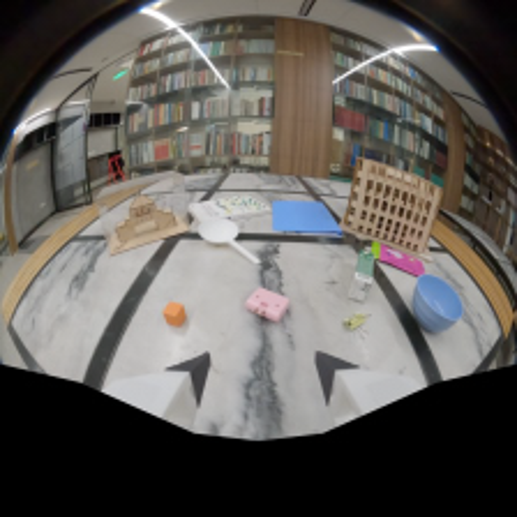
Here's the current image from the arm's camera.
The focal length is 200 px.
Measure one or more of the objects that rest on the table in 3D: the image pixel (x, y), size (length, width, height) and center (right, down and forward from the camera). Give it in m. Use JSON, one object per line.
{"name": "orange cube", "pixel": [174, 312], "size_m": [0.035, 0.027, 0.031], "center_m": [-0.140, 0.100, 0.314]}
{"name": "pink cassette-shaped box", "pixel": [266, 303], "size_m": [0.066, 0.048, 0.022], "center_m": [0.018, 0.085, 0.351]}

